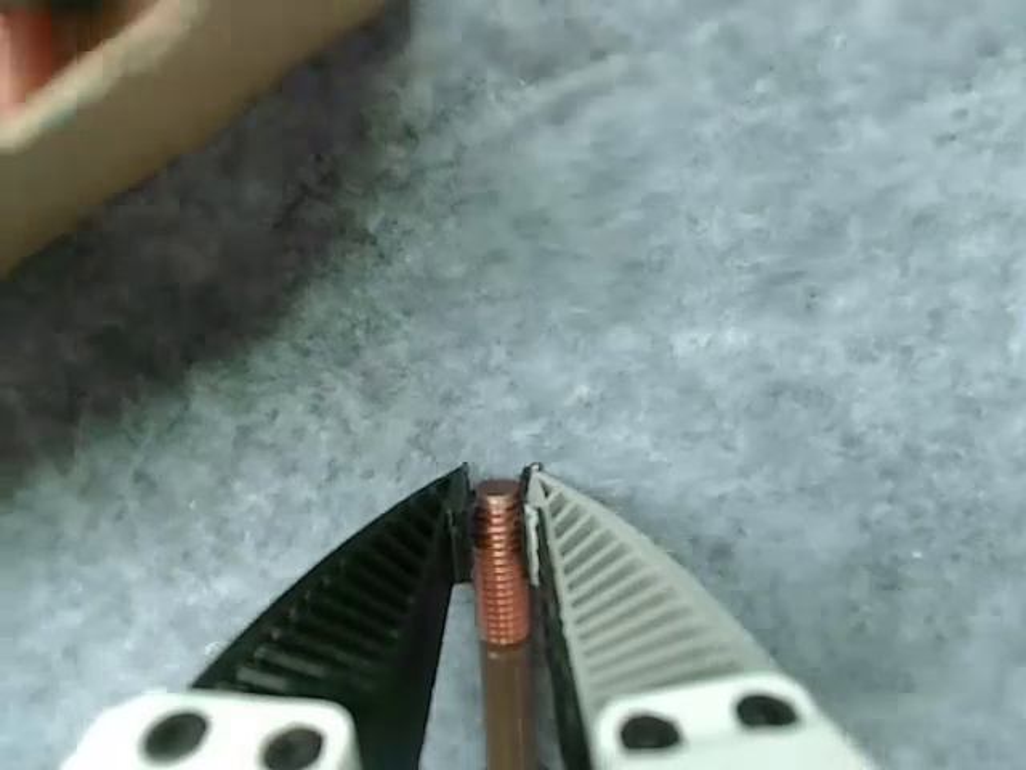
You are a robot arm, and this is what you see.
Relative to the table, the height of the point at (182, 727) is 2.1 inches.
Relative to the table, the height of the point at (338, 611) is 1.2 inches.
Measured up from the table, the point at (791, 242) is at 0.0 inches.
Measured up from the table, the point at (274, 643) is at 1.5 inches.
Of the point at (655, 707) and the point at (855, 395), the point at (655, 707) is higher.
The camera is 4.2 inches above the table.
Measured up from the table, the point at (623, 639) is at 1.4 inches.
